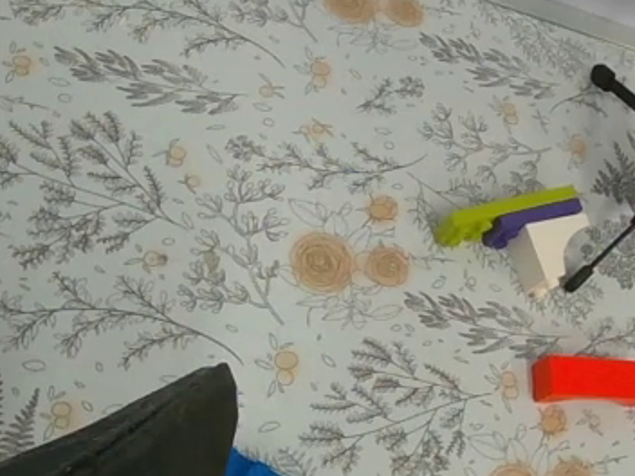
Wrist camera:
Give the depth of the surface at <128, 361> relative to the camera.

about 43.5 cm

At what distance from the camera does the surface at <18, 411> appear?

about 41.5 cm

Can you tell me which is farther away, the surface at <448, 100> or the surface at <522, 374>?

the surface at <448, 100>

Does the camera see the surface at <62, 413> from a shorter distance than the surface at <516, 45>? True or false?

true

the depth at the surface at <576, 464>?

about 45.8 cm

